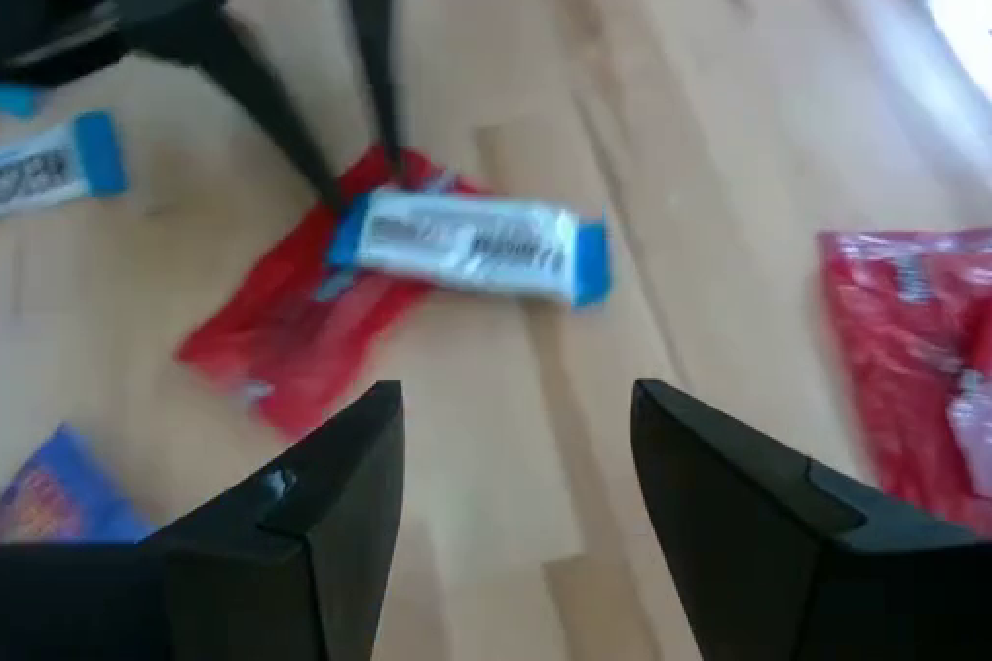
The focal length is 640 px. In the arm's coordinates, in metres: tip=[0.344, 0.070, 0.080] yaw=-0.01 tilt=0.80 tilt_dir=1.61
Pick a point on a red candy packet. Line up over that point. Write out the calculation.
Red candy packet: pixel (279, 348)
Where the gripper would land: (526, 494)
Gap right in the picture ≈ -0.076 m
Gap up in the picture ≈ 0.043 m
Picture right, in the arm's axes = (cos(yaw), sin(yaw)) = (cos(-0.01), sin(-0.01)) = (1.000, -0.010)
Picture up, in the arm's axes = (-sin(yaw), cos(yaw)) = (0.010, 1.000)
Move = gap right · picture right + gap up · picture up = -0.076 · (1.000, -0.010) + 0.043 · (0.010, 1.000) = (-0.076, 0.044) m
New position = tip + move = (0.344, 0.070) + (-0.076, 0.044) = (0.268, 0.114) m
Length of the move = √((-0.076)² + 0.044²) = 0.088 m
Lined up to begin with (within 0.02 m)? 0.088 ≥ 0.02, so no
